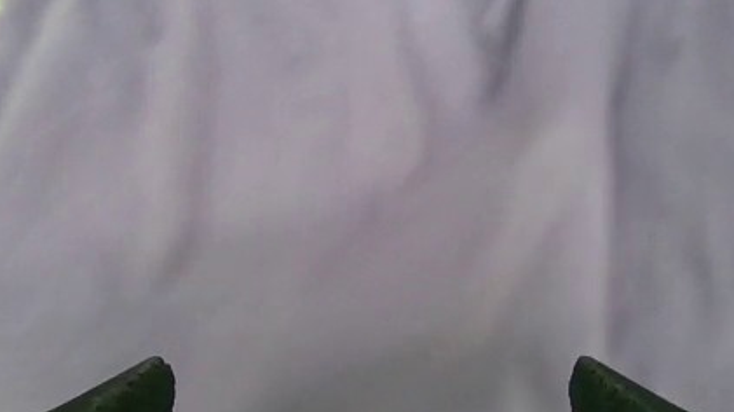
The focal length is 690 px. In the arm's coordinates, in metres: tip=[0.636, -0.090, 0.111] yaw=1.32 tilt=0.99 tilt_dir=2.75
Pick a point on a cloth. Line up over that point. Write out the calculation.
Cloth: pixel (330, 154)
Where the gripper would land: (329, 369)
Error right in the picture ≈ 0.002 m
Error up in the picture ≈ 0.075 m
Picture right, in the arm's axes = (cos(yaw), sin(yaw)) = (cos(1.32), sin(1.32)) = (0.248, 0.969)
Picture up, in the arm's axes = (-sin(yaw), cos(yaw)) = (-0.969, 0.248)
Move = error right × picture right + error up × picture up = 0.002 × (0.248, 0.969) + 0.075 × (-0.969, 0.248) = (-0.072, 0.021) m
New position = tip + move = (0.636, -0.090) + (-0.072, 0.021) = (0.564, -0.069) m
Length of the move = √((-0.072)² + 0.021²) = 0.075 m
Lined up before the move (within 0.02 m)? 0.075 ≥ 0.02, so no
